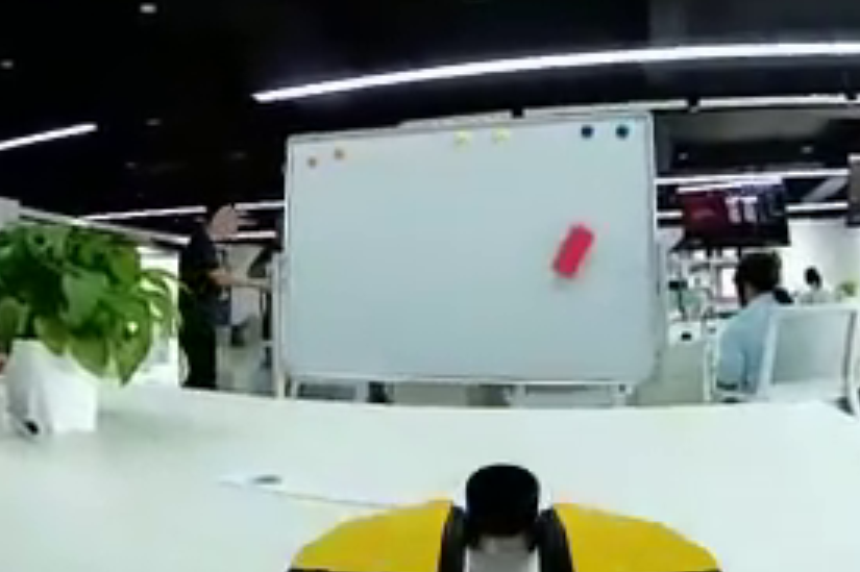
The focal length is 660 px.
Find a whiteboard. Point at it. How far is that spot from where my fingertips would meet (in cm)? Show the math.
Where the fingertips would meet: pixel (533, 477), depth ≈ 12.8 cm
Whiteboard: pixel (423, 235), depth ≈ 152.0 cm
Forward = object depth - fingertip depth = 152.0 - 12.8 = 139.2 cm
Right of the fingertips ≈ -13.8 cm
Down from the fingertips ≈ 0.7 cm
Total distance = √(forward² + right² + down²) = √(139.2² + (-13.8)² + 0.7²) = 139.9 cm
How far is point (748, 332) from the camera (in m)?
2.51
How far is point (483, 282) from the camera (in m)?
1.47
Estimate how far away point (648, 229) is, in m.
1.39
